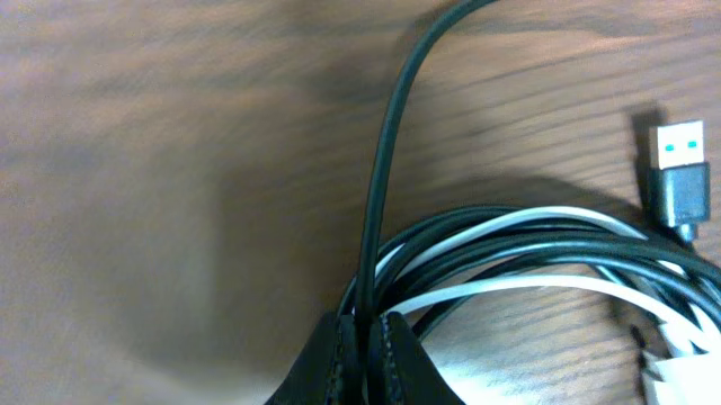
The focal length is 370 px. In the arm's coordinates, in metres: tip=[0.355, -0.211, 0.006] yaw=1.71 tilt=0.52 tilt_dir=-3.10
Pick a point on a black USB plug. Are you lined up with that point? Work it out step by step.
Black USB plug: at (679, 185)
Where the gripper would land: (360, 332)
Gap right in the image ≈ 0.092 m
Gap up in the image ≈ 0.040 m
Image right, in the arm's axes = (cos(yaw), sin(yaw)) = (cos(1.71), sin(1.71)) = (-0.139, 0.990)
Image up, in the arm's axes = (-sin(yaw), cos(yaw)) = (-0.990, -0.139)
Move = gap right * image right + gap up * image up = 0.092 * (-0.139, 0.990) + 0.040 * (-0.990, -0.139) = (-0.052, 0.086) m
Goal = tip + move = (0.355, -0.211) + (-0.052, 0.086) = (0.303, -0.125) m
Length of the move = sqrt((-0.052)^2 + 0.086^2) = 0.100 m
Lined up (within 0.02 m)? 0.100 >= 0.02, so no
